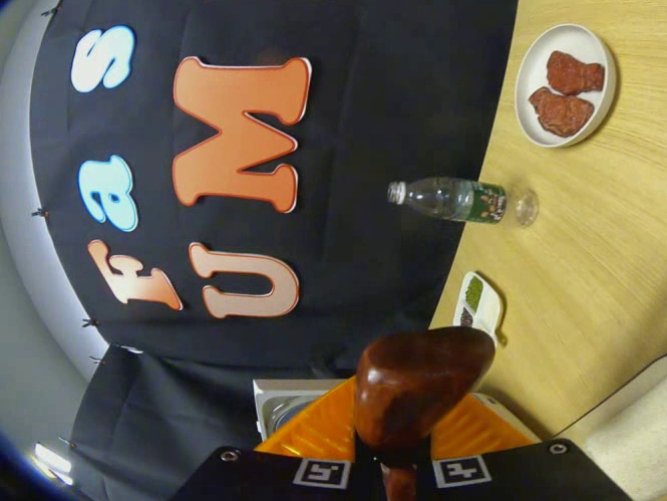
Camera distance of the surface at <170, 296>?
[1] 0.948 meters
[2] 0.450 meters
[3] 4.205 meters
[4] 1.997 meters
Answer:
1
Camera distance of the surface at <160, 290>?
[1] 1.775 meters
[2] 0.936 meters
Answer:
2
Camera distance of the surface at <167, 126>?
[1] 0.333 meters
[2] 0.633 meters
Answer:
2
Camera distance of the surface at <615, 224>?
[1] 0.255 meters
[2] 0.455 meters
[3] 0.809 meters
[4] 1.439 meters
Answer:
1
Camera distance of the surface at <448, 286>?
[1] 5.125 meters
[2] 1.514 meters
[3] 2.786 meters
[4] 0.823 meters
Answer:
4
